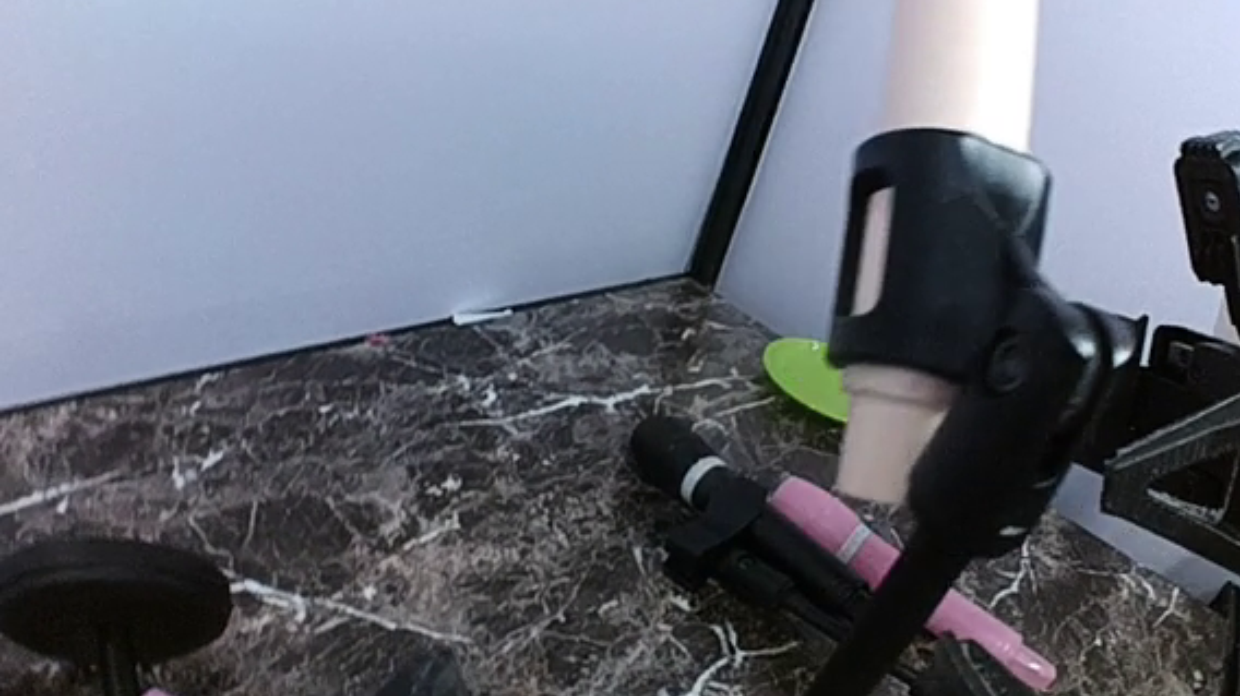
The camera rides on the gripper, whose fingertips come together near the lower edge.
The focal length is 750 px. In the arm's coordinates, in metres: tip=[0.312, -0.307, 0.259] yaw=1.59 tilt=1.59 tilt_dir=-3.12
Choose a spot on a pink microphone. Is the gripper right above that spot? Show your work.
Pink microphone: at (826, 520)
Spot straight below the gripper: below the image
Error right in the image ~ 0.157 m
Error up in the image ~ 0.319 m
Image right, in the arm's axes = (cos(yaw), sin(yaw)) = (cos(1.59), sin(1.59)) = (-0.019, 1.000)
Image up, in the arm's axes = (-sin(yaw), cos(yaw)) = (-1.000, -0.019)
Move = error right * image right + error up * image up = 0.157 * (-0.019, 1.000) + 0.319 * (-1.000, -0.019) = (-0.322, 0.151) m
Target = tip + move = (0.312, -0.307) + (-0.322, 0.151) = (-0.010, -0.156) m
Distance to move = sqrt((-0.322)**2 + 0.151**2) = 0.356 m
Lined up (within 0.02 m)? 0.356 >= 0.02, so no
